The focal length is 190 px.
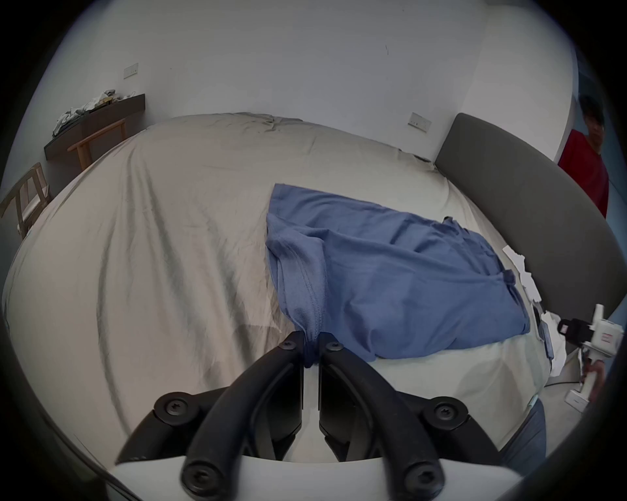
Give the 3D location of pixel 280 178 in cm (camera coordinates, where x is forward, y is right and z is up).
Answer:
(39.9, -7.6, 16.7)

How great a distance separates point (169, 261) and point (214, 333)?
12.1cm

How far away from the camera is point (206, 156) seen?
0.422 m

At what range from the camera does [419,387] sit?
0.162 metres

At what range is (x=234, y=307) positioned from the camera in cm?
18.9

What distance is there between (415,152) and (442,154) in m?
0.215

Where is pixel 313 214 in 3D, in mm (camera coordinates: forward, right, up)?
(323, -1, 65)

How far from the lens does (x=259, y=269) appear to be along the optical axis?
0.751ft

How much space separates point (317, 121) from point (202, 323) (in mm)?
1240

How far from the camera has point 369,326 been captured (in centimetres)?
18.9

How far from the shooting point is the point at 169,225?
0.238 m

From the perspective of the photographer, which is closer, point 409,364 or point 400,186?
point 409,364

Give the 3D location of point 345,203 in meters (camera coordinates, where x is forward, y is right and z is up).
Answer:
(0.372, 0.066, 0.099)

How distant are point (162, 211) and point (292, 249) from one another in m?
0.260

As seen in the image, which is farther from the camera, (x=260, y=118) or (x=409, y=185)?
(x=260, y=118)

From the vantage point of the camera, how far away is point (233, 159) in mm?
429

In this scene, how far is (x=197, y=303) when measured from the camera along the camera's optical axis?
0.178m

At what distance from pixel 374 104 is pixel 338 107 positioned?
238 mm

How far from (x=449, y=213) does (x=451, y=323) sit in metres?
0.477

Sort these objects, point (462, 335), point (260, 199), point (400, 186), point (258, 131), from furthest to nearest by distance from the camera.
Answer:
point (258, 131) > point (400, 186) > point (260, 199) > point (462, 335)

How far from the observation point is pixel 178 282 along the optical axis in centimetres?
18.7

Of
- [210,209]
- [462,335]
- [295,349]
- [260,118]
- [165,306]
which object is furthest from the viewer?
[260,118]

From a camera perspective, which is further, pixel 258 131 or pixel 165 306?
pixel 258 131
